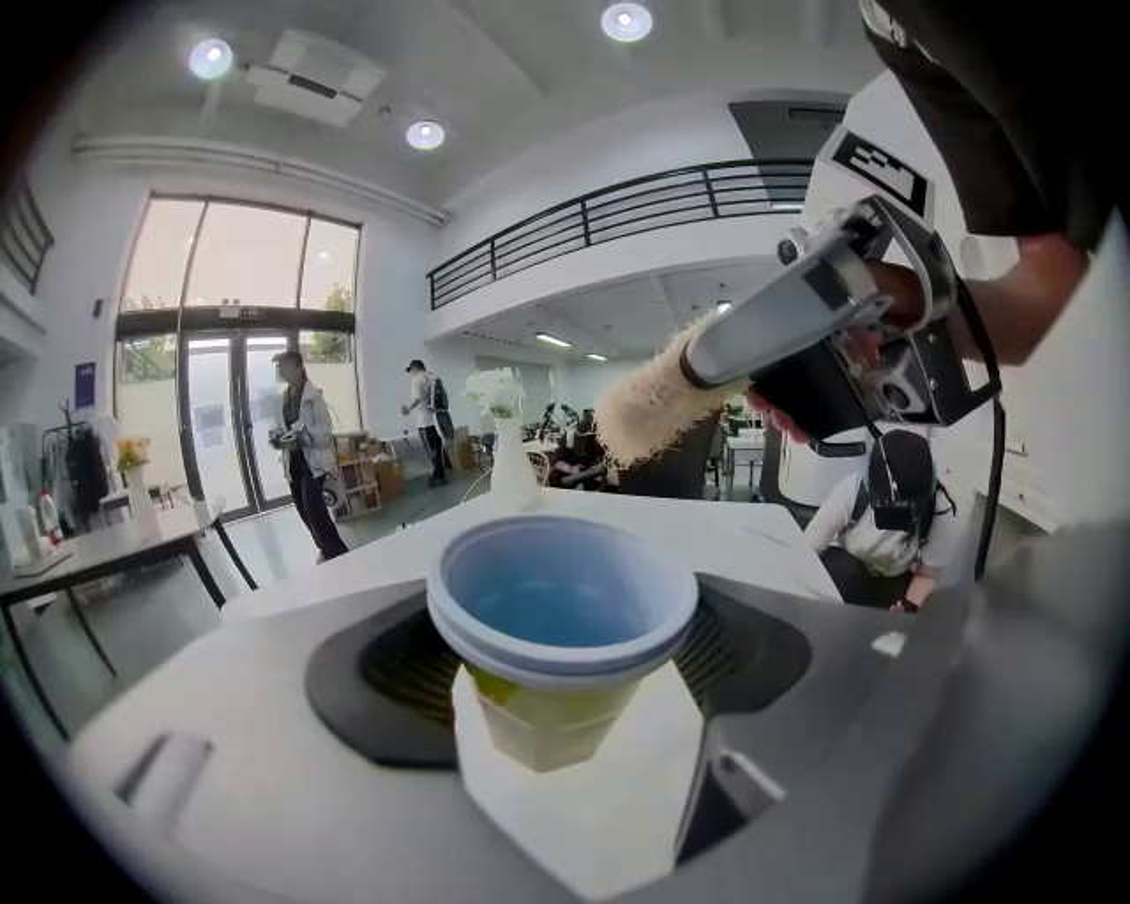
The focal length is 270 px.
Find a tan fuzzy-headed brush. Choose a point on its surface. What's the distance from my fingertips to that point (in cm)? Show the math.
Where the fingertips would meet: pixel (581, 569), depth ≈ 11.0 cm
Tan fuzzy-headed brush: pixel (654, 406), depth ≈ 11.6 cm
Forward = object depth − fingertip depth = 11.6 − 11.0 = 0.6 cm
Right of the fingertips ≈ 3.3 cm
Down from the fingertips ≈ -7.1 cm
Distance = √(forward² + right² + down²) = √(0.6² + 3.3² + (-7.1)²) = 7.9 cm
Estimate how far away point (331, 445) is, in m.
1.539
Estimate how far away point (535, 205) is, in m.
3.012
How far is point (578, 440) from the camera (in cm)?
208.9
